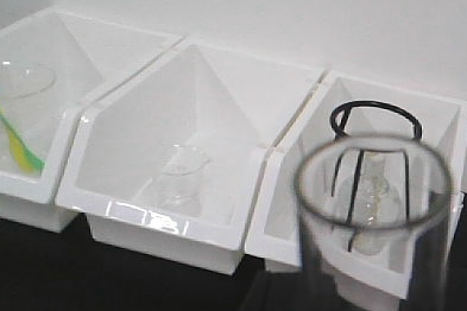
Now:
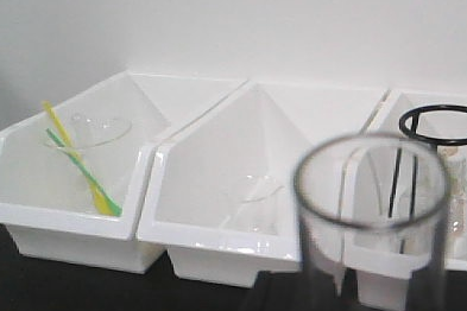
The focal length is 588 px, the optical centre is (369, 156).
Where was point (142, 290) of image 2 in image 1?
[60, 252]
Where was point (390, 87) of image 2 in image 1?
[326, 68]
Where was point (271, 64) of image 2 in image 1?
[209, 27]
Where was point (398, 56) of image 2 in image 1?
[338, 40]
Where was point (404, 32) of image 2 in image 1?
[347, 19]
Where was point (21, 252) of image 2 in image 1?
out of view
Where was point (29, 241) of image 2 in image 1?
out of view
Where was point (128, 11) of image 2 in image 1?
out of view
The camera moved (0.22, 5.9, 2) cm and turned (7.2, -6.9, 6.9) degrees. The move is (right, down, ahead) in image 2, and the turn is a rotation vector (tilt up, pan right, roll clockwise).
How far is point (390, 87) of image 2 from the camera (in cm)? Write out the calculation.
In image 1: (326, 68)
Lens distortion: small
Without the rotation = (326, 68) rotated by (-7.2, 6.9, -6.9) degrees = (391, 144)
Shift in y = 144 - 87 = 57 px
Pixels from centre = 144 - 156 = -12 px
Depth = (focal length · move down - pixels from centre · move ahead) / shift = (588 · 5.9 - (-12) · 2) / 57 = (3469.2 - (-24)) / 57 = 3493.2 / 57 = 61.3 cm
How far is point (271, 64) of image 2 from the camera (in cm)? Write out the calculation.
In image 1: (209, 27)
Lens distortion: small
Without the rotation = (209, 27) rotated by (-7.2, 6.9, -6.9) degrees = (276, 120)
Shift in y = 120 - 64 = 56 px
Pixels from centre = 120 - 156 = -36 px
Depth = (focal length · move down - pixels from centre · move ahead) / shift = (588 · 5.9 - (-36) · 2) / 56 = (3469.2 - (-72)) / 56 = 3541.2 / 56 = 63.2 cm
